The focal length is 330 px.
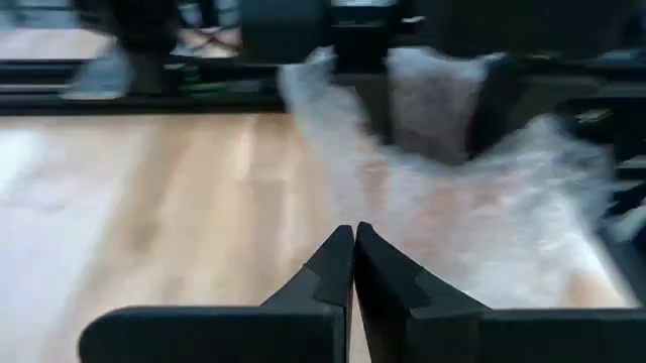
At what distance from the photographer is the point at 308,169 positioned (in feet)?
0.936

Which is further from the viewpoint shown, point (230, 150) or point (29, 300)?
point (230, 150)

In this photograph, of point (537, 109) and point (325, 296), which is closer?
point (325, 296)

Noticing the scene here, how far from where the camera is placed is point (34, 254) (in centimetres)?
23.9

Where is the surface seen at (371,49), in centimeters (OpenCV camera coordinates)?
(2.1, -6.1, 14.7)

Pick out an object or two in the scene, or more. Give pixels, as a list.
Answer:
- bubble wrap (474, 211)

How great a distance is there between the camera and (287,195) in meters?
0.268

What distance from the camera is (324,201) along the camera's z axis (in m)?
0.263

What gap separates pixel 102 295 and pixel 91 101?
0.713 ft

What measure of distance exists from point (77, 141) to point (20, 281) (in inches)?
5.71

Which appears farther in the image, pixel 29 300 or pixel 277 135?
pixel 277 135

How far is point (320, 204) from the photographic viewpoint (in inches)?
10.28

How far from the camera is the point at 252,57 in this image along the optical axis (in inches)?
5.54

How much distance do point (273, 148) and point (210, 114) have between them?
0.087 m

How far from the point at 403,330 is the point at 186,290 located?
19.8cm

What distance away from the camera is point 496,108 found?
0.523 feet

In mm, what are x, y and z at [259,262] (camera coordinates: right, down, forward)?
(-46, 55, 231)

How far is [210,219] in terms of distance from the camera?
0.255 m
